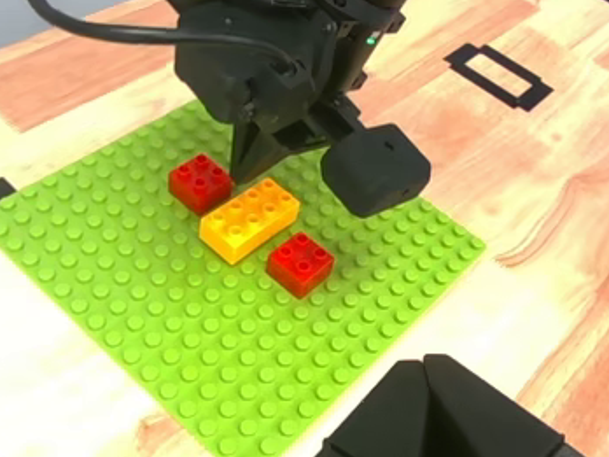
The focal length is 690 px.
1. Depth to the spot at pixel (51, 417), please. Report lengths in m. Answer in a sentence.
That's 0.378m.
2. Depth of the spot at pixel (483, 244) from the viewer? Report lengths in m. Answer in a sentence.
It's 0.507m away.
3. Work out how much farther the spot at pixel (592, 254) lies from the camera than the spot at pixel (48, 244) does. Report lengths in m. Answer in a sentence.
The spot at pixel (592, 254) sits 0.070m further back.
4. What distance separates the spot at pixel (51, 417) from the spot at pixel (370, 23)? Report lengths in m. Tell me briefly.
Around 0.268m.
